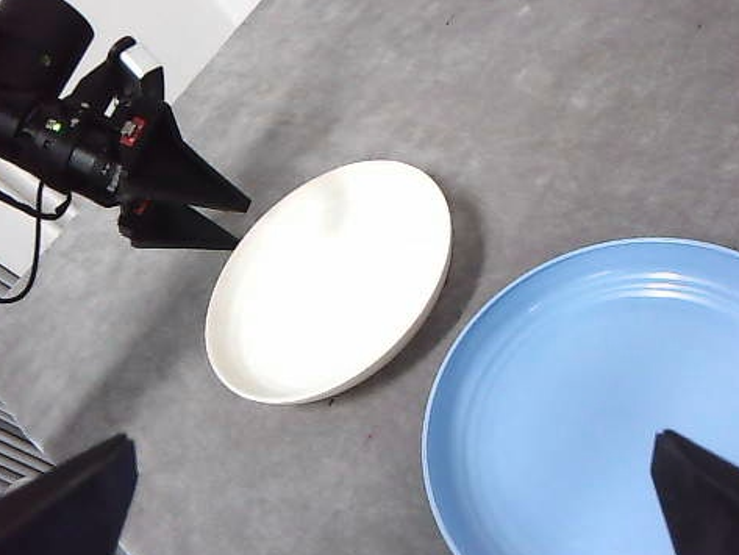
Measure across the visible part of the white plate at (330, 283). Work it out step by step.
Actual span ≈ 19.3 cm
Opposite edges: (228, 386), (432, 182)
Apparent span = sqrt((432 - 228)^2 + (386 - 182)^2) = 288 px
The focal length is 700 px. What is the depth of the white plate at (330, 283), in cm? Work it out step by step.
Distance = focal length * actual span / apparent span = 700 * 19.3 / 288 = 46.9 cm
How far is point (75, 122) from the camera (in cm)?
43.6
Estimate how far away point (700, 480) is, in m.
0.104
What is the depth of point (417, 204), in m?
0.484
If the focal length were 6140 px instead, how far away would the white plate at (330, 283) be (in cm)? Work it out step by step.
Distance = focal length * actual span / apparent span = 6140 * 19.3 / 288 = 411.5 cm
